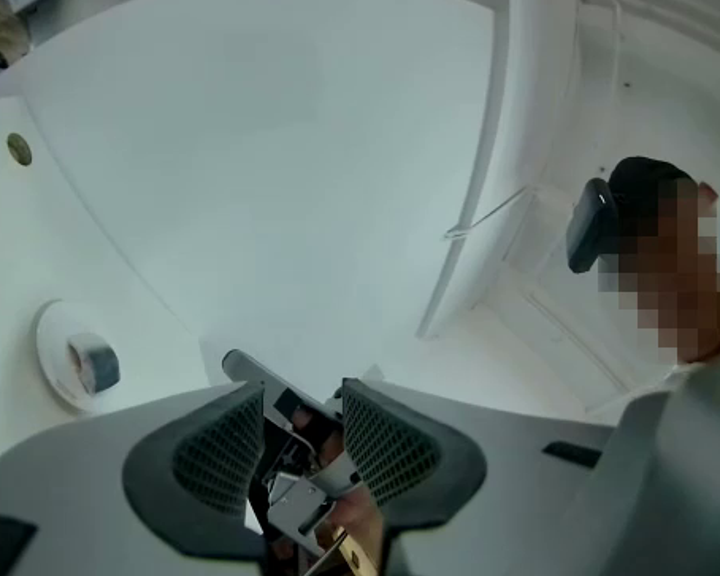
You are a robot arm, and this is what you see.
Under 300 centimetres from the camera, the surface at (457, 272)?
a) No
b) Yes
b) Yes
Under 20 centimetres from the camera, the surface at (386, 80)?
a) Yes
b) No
b) No
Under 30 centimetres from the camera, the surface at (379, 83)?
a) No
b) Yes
a) No
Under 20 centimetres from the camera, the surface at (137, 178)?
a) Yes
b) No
b) No
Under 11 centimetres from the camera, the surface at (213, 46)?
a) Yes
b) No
b) No
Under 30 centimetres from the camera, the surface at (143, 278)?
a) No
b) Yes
a) No
